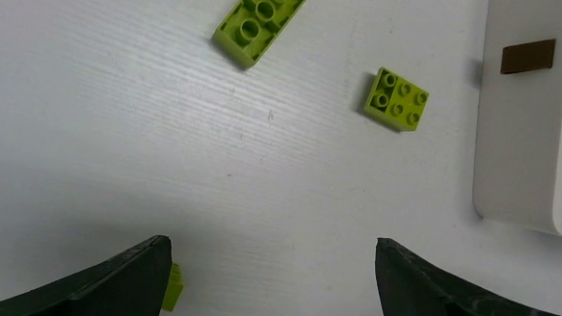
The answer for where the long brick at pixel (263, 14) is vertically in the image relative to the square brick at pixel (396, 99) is up.
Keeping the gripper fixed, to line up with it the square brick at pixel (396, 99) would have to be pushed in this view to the left.
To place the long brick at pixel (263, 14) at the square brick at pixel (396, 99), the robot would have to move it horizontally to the right in the image.
